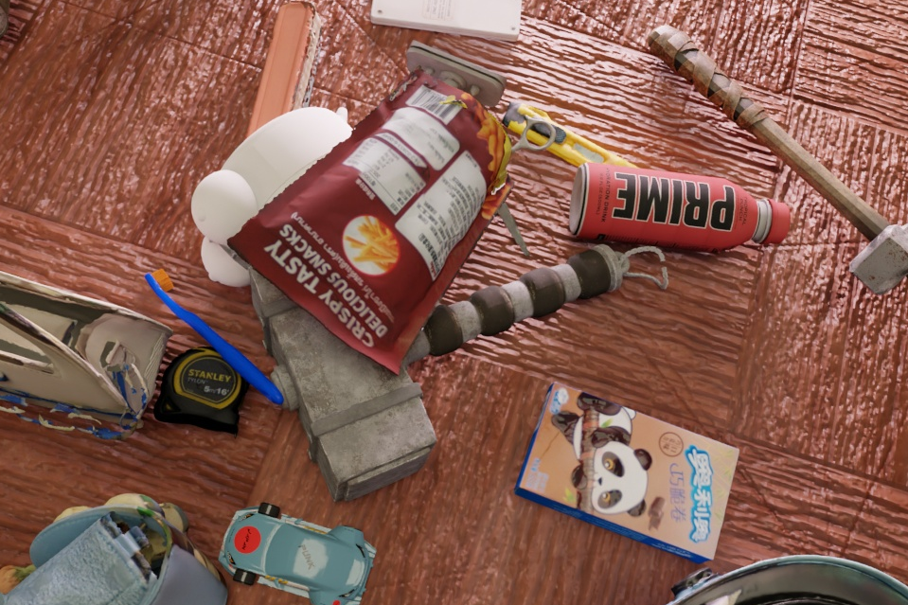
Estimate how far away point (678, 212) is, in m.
0.688
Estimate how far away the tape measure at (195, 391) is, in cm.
64.2
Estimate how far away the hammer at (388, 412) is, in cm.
66.8
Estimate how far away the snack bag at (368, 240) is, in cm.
60.3
